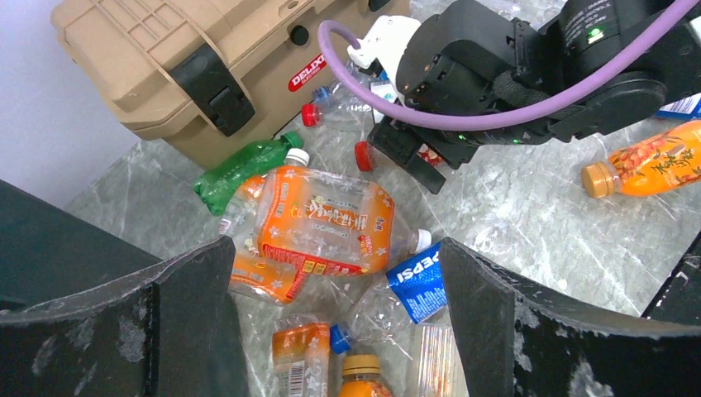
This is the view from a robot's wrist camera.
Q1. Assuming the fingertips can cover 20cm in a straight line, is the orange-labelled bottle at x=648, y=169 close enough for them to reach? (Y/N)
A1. N.

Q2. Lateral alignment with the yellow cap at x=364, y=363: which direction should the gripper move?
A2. Right.

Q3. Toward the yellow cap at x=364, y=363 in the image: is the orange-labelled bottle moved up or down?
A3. Down.

